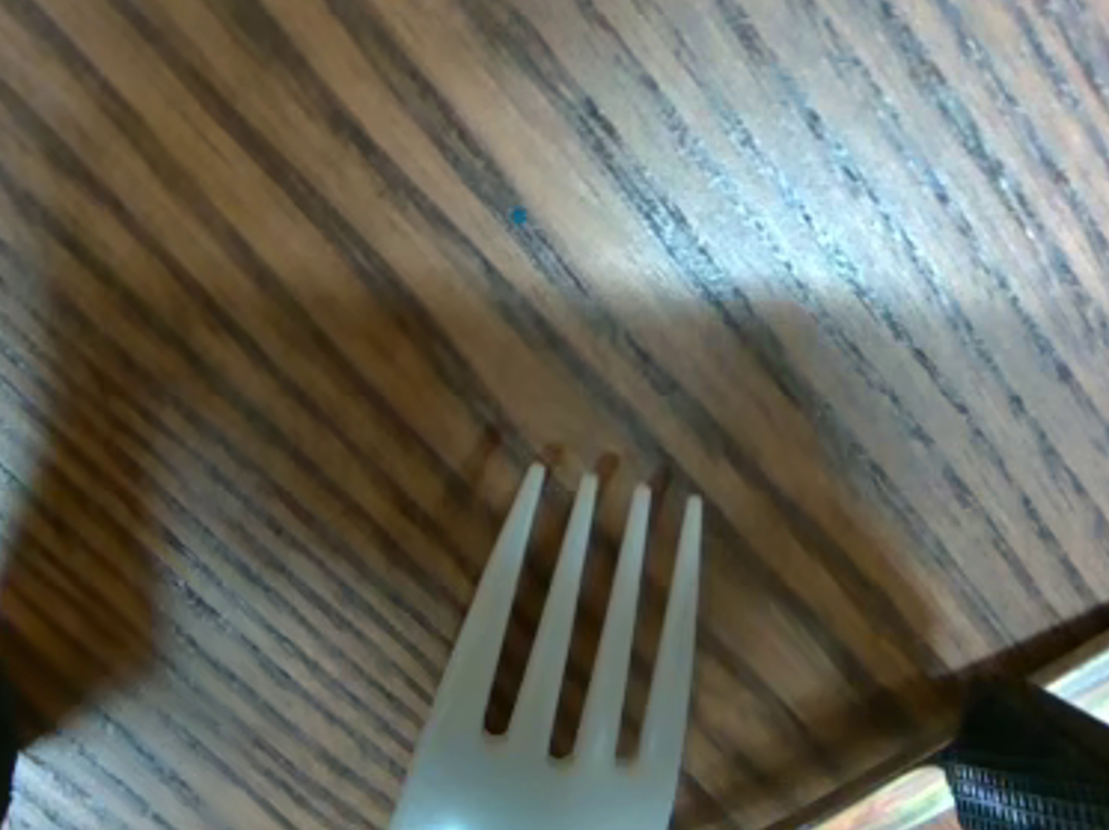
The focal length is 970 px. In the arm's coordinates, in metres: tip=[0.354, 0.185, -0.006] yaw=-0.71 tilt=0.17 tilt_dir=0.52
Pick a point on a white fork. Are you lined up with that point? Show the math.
White fork: pixel (521, 822)
Spot straight below the gripper: (479, 697)
Error right in the image ≈ 0.005 m
Error up in the image ≈ -0.013 m
Image right, in the arm's axes = (cos(yaw), sin(yaw)) = (cos(-0.71), sin(-0.71)) = (0.758, -0.652)
Image up, in the arm's axes = (-sin(yaw), cos(yaw)) = (0.652, 0.758)
Move = error right × image right + error up × image up = 0.005 × (0.758, -0.652) + (-0.013) × (0.652, 0.758) = (-0.005, -0.013) m
Goal = tip + move = (0.354, 0.185) + (-0.005, -0.013) = (0.349, 0.172) m
Length of the move = √((-0.005)² + (-0.013)²) = 0.014 m
Lined up (within 0.02 m)? 0.014 < 0.02, so yes
